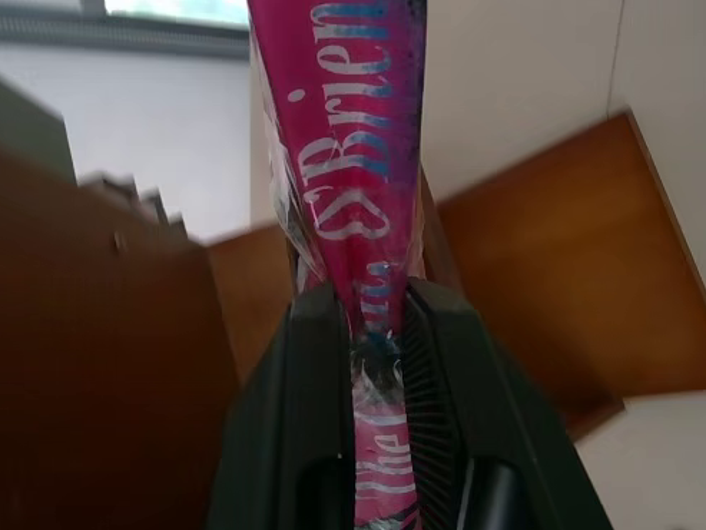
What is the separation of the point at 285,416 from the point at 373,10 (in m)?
0.05

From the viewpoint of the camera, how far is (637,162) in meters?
0.32

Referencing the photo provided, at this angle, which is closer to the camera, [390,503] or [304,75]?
[304,75]

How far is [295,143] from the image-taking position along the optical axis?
0.08m

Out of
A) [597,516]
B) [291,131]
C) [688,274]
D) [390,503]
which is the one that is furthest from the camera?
[688,274]

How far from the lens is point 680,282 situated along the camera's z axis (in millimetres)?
317

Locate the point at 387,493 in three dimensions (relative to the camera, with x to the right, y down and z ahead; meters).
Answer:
(0.006, 0.042, 0.105)

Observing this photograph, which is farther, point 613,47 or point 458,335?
point 613,47

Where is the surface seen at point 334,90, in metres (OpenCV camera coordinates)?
(-0.003, -0.024, 0.076)

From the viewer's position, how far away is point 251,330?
34.1 centimetres

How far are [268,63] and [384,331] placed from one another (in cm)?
4.6

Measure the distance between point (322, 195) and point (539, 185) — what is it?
1.005 ft

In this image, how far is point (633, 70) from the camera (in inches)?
12.54

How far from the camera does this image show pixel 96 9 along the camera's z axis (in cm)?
66.8

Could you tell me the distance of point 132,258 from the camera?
25.0 cm

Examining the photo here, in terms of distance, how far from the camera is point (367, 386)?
9.7 cm

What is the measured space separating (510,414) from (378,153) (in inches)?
1.56

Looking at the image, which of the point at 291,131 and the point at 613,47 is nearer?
the point at 291,131

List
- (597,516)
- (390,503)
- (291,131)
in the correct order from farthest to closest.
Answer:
(390,503) → (291,131) → (597,516)

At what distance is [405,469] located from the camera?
0.339ft

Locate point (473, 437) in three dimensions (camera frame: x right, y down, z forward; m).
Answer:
(0.013, 0.019, 0.063)

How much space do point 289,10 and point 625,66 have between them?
1.008 feet
